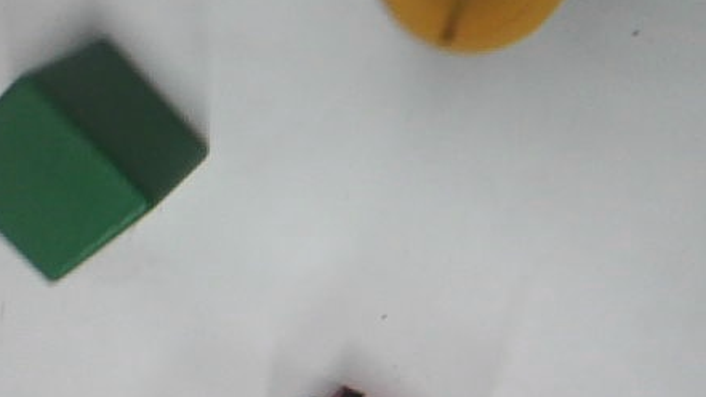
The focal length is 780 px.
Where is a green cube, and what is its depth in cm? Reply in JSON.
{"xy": [79, 149], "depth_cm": 21.0}
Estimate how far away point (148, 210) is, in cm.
21.8
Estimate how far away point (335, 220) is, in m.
0.257
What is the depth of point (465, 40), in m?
0.148
